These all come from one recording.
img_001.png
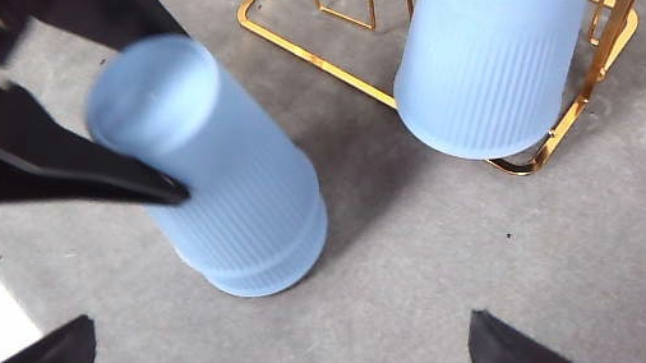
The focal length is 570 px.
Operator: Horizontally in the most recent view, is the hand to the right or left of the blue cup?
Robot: right
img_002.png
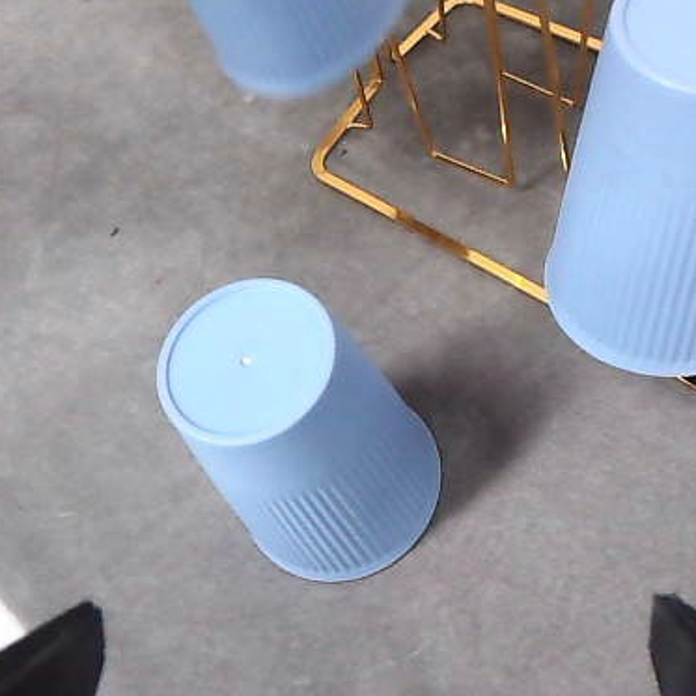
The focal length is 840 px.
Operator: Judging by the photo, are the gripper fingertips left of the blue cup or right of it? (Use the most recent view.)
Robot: left
